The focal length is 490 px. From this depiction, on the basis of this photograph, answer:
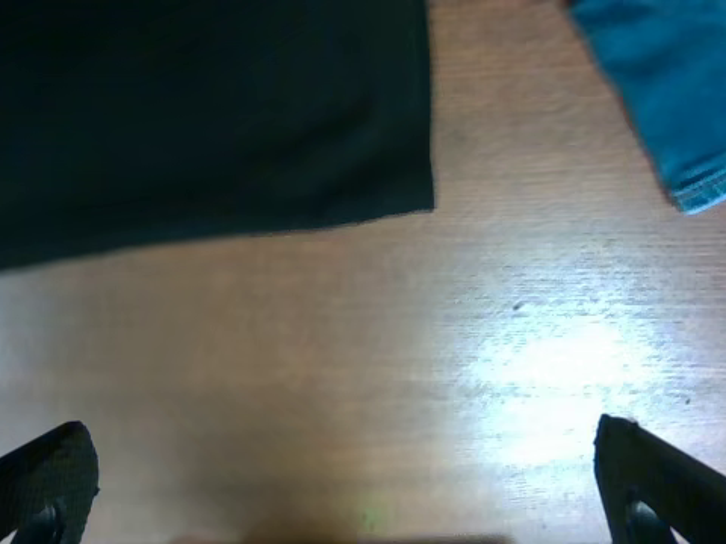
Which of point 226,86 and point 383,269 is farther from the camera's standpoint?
point 383,269

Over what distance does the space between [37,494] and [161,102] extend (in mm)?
186

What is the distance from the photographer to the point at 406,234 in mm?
244

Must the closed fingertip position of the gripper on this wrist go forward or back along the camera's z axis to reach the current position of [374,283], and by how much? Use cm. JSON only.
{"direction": "forward", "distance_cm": 15.8}

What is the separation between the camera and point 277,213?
0.763ft

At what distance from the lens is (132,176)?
226 mm

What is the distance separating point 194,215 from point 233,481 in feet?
0.543

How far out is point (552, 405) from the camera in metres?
0.281

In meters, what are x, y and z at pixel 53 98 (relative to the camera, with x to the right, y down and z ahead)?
(-0.142, -0.079, 0.213)

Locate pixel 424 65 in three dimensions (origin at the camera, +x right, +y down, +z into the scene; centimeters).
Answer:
(2.7, -9.1, 21.8)

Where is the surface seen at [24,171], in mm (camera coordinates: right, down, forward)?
(-163, -48, 223)

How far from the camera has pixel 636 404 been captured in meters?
0.283

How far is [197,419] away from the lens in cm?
27.6

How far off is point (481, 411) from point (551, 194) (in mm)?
125

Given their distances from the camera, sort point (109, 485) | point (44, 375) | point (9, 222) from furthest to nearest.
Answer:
point (109, 485) > point (44, 375) > point (9, 222)

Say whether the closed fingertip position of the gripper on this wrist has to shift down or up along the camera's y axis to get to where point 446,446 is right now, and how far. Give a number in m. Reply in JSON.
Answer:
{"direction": "down", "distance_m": 0.067}

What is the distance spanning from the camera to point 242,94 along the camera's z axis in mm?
217

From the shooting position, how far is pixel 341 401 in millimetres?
275

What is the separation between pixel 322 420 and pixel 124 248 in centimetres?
14.3

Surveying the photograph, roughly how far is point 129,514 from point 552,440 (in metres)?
0.262

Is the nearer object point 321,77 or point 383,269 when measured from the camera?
point 321,77

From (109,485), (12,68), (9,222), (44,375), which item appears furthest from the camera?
(109,485)

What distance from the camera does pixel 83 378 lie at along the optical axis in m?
0.264

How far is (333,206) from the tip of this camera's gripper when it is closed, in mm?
151

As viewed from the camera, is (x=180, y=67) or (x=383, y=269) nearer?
(x=180, y=67)

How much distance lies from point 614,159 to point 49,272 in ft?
0.935

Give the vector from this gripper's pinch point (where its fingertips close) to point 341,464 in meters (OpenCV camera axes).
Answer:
(-0.006, 0.080, 0.196)
